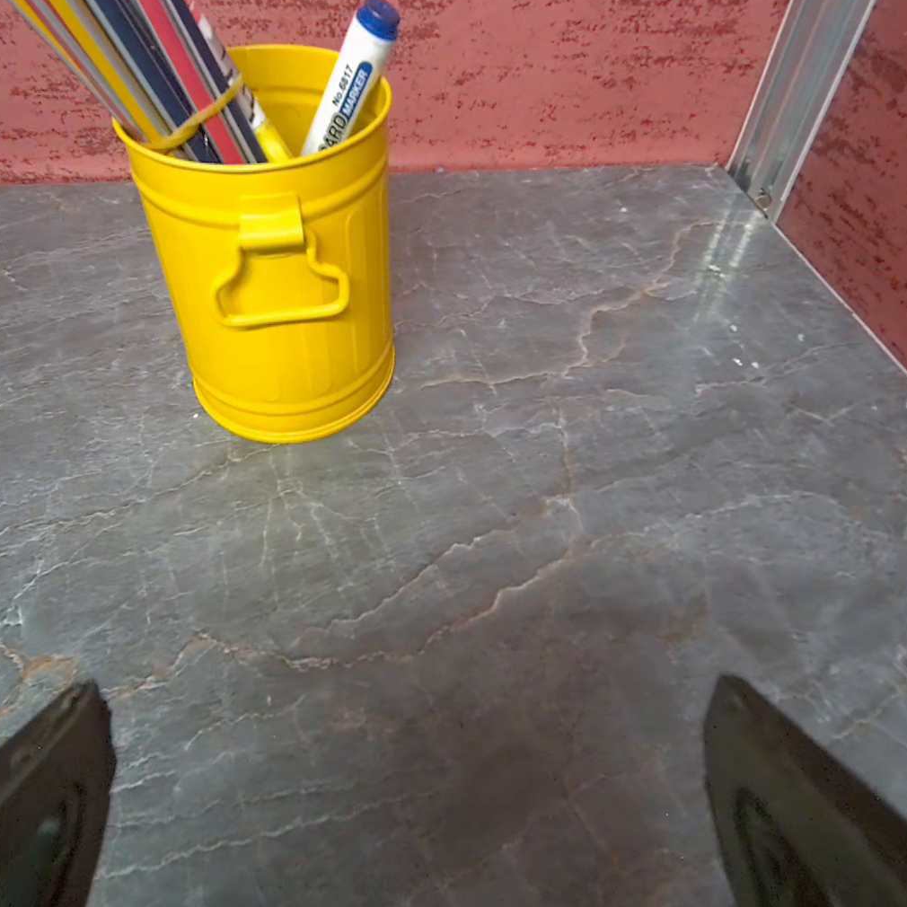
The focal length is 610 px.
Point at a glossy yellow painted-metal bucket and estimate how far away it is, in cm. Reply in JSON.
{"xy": [269, 239], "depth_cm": 18.2}
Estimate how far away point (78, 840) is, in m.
0.088
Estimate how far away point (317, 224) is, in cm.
19.2
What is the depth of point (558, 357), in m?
0.287
